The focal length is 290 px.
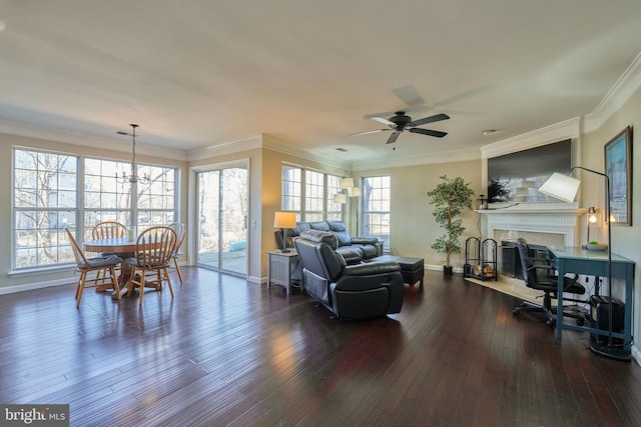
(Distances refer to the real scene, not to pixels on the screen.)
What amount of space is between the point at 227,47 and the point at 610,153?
13.8 feet

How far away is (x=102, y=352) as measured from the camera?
8.44ft

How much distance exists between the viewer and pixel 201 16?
76.7 inches

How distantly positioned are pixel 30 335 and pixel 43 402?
4.73 ft

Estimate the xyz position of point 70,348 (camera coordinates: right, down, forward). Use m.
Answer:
(-2.29, 1.24, 2.64)

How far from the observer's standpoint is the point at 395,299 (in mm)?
3381

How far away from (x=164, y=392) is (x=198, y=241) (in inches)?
190

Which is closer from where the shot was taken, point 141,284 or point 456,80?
point 456,80

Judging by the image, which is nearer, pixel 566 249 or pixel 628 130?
pixel 628 130

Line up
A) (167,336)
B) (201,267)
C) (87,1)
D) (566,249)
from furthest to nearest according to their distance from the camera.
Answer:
(201,267), (566,249), (167,336), (87,1)

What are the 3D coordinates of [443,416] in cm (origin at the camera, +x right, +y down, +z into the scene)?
(77, 128, 181)

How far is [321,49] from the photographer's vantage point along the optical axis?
2334 millimetres

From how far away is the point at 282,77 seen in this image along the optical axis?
2.81 metres

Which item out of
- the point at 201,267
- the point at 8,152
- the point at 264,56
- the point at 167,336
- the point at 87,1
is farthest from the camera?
the point at 201,267

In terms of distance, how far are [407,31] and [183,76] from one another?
210cm

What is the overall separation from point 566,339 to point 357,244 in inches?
147

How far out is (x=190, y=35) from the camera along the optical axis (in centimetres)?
215

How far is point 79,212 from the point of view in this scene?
506 cm

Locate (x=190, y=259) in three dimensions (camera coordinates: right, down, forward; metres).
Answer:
(-2.94, 1.04, 6.50)

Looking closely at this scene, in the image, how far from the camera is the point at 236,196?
5.80m

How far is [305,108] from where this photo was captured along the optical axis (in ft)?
12.1

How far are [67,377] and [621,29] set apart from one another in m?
4.81

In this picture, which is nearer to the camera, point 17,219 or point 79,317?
point 79,317
